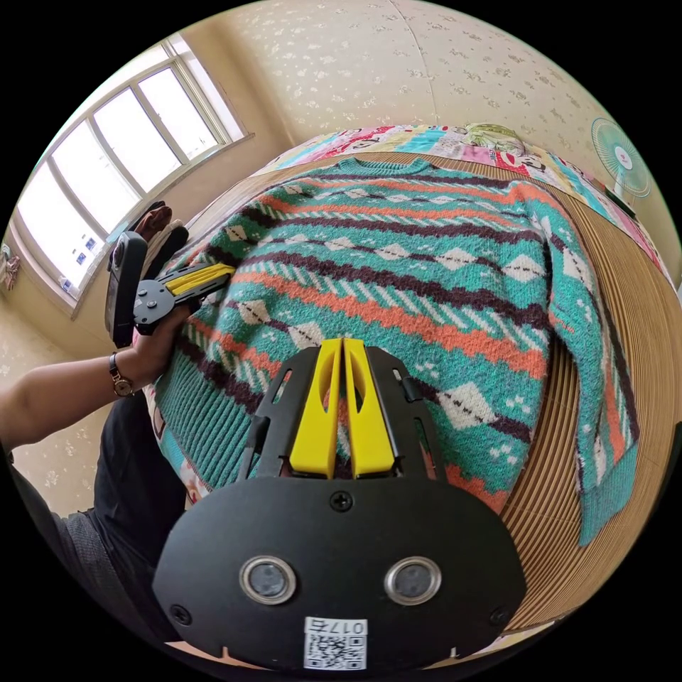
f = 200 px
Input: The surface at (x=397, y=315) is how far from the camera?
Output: 13.4 cm.
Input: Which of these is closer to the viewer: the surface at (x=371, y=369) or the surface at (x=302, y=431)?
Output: The surface at (x=302, y=431).
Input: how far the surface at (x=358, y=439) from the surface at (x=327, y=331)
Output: 9.1 cm.
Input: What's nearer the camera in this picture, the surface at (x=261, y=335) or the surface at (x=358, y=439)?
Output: The surface at (x=358, y=439).
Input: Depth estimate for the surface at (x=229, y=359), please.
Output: 16.1 cm.
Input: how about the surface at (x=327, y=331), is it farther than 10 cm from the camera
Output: Yes.
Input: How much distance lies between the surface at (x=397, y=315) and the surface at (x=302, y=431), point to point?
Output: 9.9 cm.
